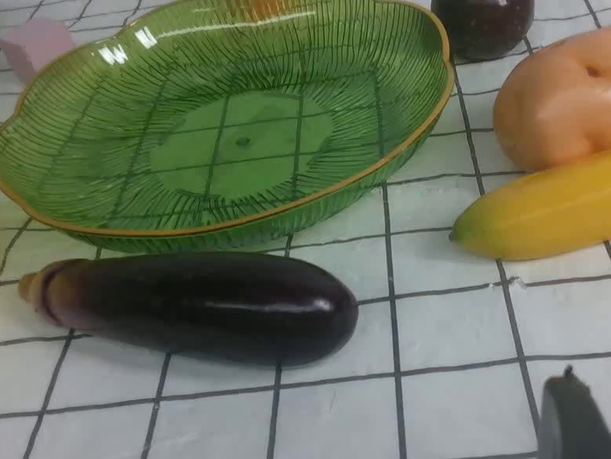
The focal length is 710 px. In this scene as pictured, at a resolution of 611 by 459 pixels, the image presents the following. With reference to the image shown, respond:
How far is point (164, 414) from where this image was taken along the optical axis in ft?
0.930

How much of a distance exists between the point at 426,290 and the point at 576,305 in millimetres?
62

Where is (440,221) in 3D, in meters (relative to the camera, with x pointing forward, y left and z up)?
(0.336, -0.065, 0.004)

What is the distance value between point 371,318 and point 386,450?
0.209 ft

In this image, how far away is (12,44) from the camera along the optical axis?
52.0 cm

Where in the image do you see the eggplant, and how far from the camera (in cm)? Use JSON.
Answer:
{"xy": [203, 304], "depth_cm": 27.4}

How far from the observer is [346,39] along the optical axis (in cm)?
46.3

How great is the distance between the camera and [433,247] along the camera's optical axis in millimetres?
324

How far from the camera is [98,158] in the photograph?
1.436 ft

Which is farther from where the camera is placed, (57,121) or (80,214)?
(57,121)

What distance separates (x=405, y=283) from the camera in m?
0.310

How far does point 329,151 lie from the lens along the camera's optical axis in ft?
1.321

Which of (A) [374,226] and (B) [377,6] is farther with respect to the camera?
(B) [377,6]

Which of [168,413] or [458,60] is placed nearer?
[168,413]

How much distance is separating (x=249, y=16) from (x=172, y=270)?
0.249 meters

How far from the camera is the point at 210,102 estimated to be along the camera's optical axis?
1.538 ft

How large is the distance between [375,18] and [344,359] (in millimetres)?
248

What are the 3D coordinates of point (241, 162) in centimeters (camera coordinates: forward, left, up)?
(41.1, 3.6, 3.8)
